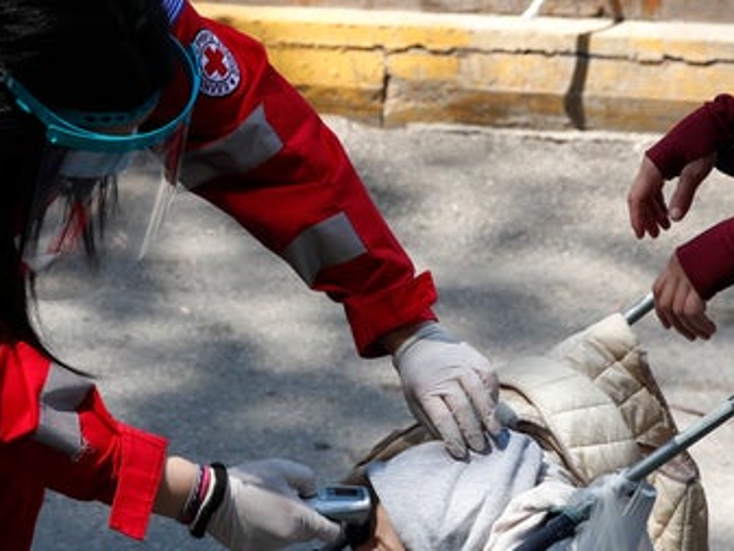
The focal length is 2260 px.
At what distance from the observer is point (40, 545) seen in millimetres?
4192

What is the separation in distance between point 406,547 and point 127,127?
2.35ft

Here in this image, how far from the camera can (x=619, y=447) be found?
2.99 metres

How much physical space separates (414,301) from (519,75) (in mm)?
3683

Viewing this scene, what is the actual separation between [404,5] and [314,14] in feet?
1.05

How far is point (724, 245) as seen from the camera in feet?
8.56

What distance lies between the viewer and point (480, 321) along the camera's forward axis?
543 cm

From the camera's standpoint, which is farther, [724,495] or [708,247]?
[724,495]

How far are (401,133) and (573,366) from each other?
3.63 metres

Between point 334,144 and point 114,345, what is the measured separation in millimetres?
2177

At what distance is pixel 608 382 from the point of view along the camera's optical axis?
10.1 ft

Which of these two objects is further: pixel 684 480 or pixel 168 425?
pixel 168 425

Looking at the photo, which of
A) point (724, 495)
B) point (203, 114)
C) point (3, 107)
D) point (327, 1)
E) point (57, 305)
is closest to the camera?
point (3, 107)

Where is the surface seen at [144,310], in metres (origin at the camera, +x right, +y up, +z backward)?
(-0.53, -0.08, -5.41)

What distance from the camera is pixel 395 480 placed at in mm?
2939

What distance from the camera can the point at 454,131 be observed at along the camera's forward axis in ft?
22.0

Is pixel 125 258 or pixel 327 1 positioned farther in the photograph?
pixel 327 1

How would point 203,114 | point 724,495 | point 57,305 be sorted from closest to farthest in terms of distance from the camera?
point 203,114 < point 724,495 < point 57,305

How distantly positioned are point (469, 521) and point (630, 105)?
397 centimetres

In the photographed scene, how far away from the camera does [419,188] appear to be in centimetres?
629

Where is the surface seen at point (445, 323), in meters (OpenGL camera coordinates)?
(0.19, -0.11, -5.39)

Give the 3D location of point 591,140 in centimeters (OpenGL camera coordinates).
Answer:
(66, 40, -667)

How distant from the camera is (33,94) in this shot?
2.45 m
